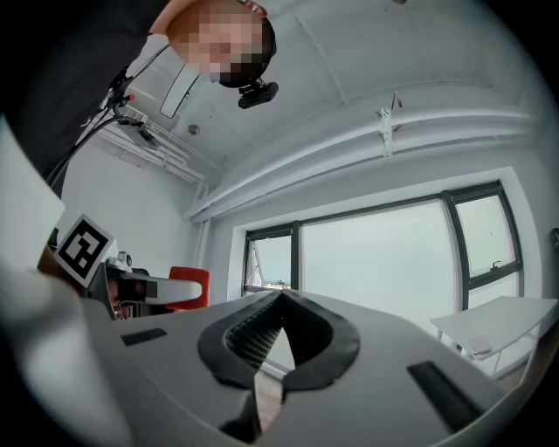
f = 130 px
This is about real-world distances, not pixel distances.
Q: How far would I have to move to get from the point at (x=266, y=252) to the point at (x=371, y=155) in a straight line?
A: That's roughly 5.5 feet.
Q: I'm trying to tell which is farther from the camera, the point at (x=316, y=209) or the point at (x=174, y=185).
A: The point at (x=174, y=185) sits farther back.
Q: how far apart the point at (x=174, y=185) and the point at (x=316, y=209)
A: roughly 8.1 feet
Q: Identify the one closer to the camera: the point at (x=371, y=155) or the point at (x=266, y=252).
A: The nearer one is the point at (x=371, y=155).
